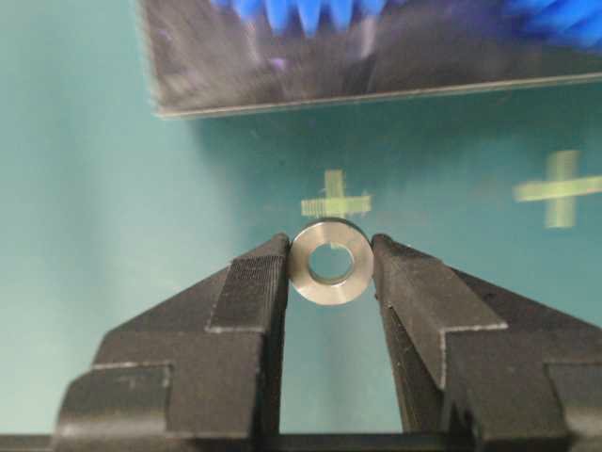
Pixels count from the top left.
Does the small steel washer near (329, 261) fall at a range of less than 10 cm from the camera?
No

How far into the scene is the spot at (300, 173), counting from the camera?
About 19.8 cm.

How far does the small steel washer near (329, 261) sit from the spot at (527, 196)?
Close to 6.9 cm.

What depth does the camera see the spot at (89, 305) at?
Somewhere near 21.4 cm.

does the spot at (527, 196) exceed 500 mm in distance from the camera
No

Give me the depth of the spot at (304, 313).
Its depth is about 21.5 cm.

